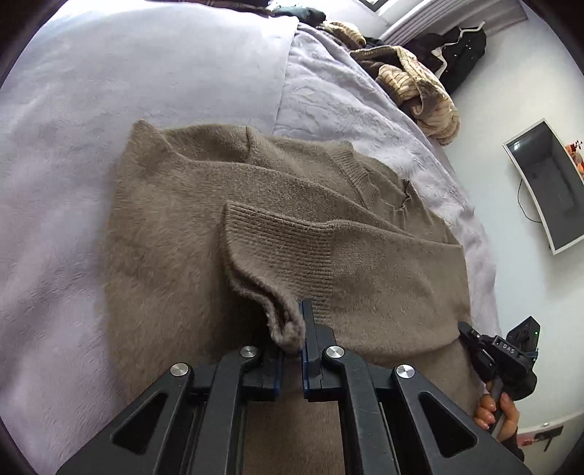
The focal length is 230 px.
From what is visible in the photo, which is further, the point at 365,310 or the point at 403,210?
the point at 403,210

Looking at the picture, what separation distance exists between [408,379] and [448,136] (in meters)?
0.870

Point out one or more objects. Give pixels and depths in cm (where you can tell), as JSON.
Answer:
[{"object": "brown sweater", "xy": [255, 227], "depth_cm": 11.8}, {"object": "pale lilac bedspread", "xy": [73, 182]}, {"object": "ribbed neckline", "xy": [354, 171], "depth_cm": 19.9}]

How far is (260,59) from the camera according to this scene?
22.6cm

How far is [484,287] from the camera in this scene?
36.2 centimetres

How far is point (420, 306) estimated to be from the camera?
199 millimetres

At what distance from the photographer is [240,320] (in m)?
0.101

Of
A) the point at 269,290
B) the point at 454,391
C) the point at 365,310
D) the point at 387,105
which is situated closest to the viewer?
the point at 269,290

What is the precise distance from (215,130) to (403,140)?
34.4 centimetres

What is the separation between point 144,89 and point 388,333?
0.275 meters

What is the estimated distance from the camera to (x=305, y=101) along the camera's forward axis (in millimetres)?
232

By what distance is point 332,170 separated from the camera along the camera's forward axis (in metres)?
0.186

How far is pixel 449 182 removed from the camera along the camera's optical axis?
408 millimetres

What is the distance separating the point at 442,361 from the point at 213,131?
322mm

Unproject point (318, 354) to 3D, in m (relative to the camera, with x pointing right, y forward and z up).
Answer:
(0.010, 0.080, -0.041)

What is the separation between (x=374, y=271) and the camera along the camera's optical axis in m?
0.172

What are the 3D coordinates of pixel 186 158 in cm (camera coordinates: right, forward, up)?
(-6.8, 12.4, 5.8)

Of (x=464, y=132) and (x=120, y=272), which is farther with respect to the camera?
(x=464, y=132)
